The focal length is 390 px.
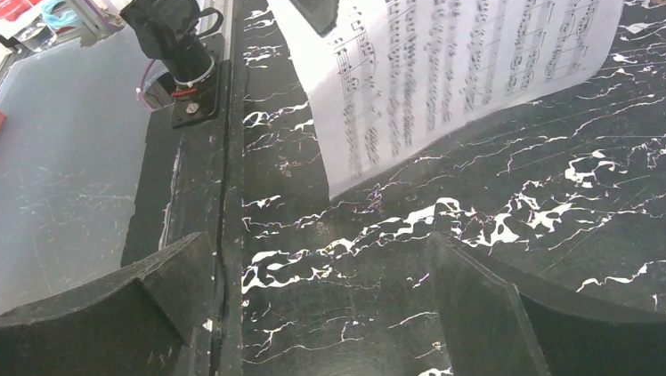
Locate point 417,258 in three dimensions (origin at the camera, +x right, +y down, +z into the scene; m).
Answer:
(0.072, 0.061, 0.335)

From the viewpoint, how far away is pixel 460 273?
0.383 ft

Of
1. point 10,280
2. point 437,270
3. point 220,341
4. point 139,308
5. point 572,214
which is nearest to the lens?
point 139,308

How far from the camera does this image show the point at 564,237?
1.020 feet

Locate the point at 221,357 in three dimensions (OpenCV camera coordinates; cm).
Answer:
(-9.9, 15.1, 33.7)

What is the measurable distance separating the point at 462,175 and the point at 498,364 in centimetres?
29.3

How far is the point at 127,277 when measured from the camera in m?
0.095

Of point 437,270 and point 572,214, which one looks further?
point 572,214

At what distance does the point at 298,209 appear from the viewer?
398 mm

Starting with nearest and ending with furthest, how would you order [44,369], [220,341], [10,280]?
[44,369] → [220,341] → [10,280]

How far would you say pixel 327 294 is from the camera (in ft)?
1.112

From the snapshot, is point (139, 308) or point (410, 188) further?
point (410, 188)

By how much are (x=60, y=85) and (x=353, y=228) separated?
26.56 inches

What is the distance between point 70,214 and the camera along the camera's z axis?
495mm

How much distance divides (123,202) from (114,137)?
0.139 metres

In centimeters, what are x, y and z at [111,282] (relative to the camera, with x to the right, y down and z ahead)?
(-5.4, 2.3, 9.3)

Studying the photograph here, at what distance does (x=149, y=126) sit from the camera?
55.3 centimetres

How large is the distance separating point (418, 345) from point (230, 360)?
0.536 feet

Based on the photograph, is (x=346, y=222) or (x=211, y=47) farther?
(x=211, y=47)

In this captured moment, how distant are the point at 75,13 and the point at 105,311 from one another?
3.060ft

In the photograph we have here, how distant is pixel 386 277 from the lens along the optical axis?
0.333m

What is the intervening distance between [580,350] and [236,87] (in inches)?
21.28

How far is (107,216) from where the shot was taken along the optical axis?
1.553 feet
